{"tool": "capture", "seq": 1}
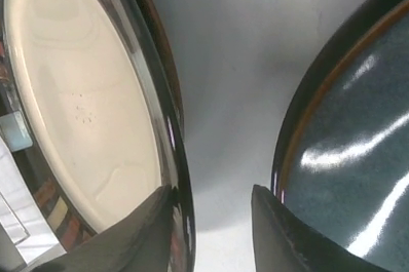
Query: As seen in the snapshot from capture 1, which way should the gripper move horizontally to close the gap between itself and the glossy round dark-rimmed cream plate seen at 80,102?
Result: Left.
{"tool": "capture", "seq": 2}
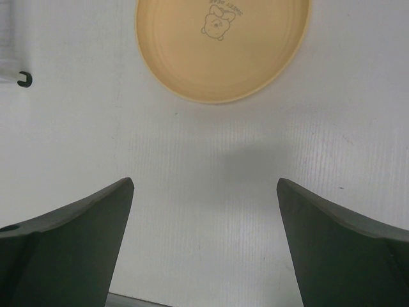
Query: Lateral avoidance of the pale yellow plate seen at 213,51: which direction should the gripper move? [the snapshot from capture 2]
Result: Left.
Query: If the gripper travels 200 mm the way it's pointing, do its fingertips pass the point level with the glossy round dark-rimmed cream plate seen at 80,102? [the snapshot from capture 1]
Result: Yes.
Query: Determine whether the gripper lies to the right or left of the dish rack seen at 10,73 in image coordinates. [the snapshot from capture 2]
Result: Right.
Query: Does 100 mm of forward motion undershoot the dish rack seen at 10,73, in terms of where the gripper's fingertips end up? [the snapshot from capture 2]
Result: Yes.
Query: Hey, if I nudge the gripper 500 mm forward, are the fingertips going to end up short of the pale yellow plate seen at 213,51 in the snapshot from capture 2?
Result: No.
